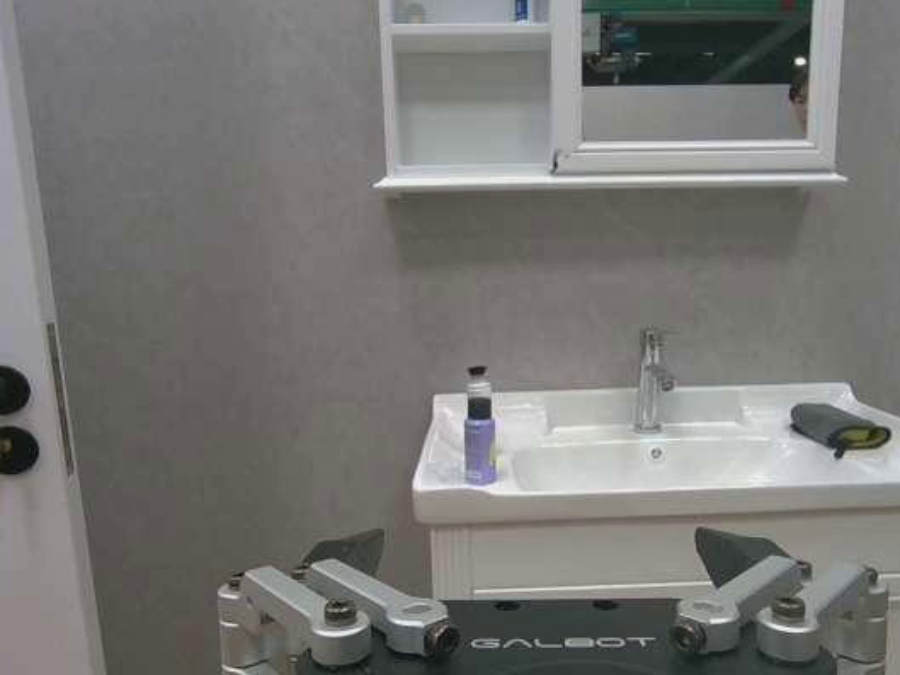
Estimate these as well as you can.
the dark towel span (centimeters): 15.0
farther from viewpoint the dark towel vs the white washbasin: dark towel
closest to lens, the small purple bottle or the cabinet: small purple bottle
